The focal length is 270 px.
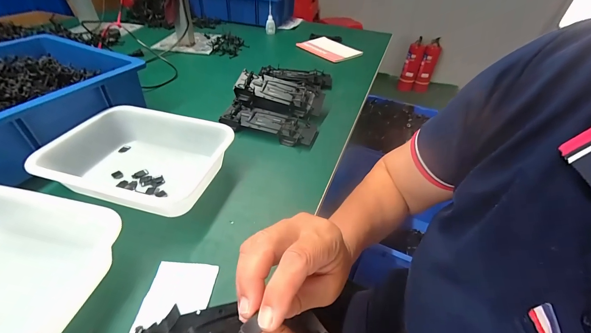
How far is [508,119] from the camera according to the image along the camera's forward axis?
0.211 meters

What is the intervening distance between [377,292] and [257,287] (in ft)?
1.256

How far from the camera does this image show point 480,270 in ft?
0.707

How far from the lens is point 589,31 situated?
0.182m

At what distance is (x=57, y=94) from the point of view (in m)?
0.406

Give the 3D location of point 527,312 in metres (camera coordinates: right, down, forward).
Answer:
(0.155, 0.097, 0.178)

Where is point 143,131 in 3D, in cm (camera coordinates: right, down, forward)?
(-27.8, -6.4, 48.7)

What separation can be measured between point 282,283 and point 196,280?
0.193 metres

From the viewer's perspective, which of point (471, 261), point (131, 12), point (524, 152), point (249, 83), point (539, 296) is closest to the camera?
point (539, 296)

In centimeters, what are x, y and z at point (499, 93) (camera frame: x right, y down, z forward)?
(16.6, -6.0, 21.8)

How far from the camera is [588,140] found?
15.7 cm

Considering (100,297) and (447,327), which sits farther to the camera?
(100,297)

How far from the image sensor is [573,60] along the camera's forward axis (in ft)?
0.596

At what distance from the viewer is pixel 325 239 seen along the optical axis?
0.639 feet

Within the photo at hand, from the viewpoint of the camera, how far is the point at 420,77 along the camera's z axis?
246.9 centimetres

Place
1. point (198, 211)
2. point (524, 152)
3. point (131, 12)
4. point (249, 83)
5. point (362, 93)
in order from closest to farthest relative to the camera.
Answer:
point (524, 152) → point (198, 211) → point (249, 83) → point (362, 93) → point (131, 12)

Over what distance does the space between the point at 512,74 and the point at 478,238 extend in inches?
5.27

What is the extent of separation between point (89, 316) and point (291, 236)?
0.254 meters

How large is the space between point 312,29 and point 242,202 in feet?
3.036

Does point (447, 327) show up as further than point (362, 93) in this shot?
No

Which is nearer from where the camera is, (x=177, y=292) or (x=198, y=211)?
(x=177, y=292)

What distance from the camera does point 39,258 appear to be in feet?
1.060

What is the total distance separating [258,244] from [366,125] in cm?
129.1
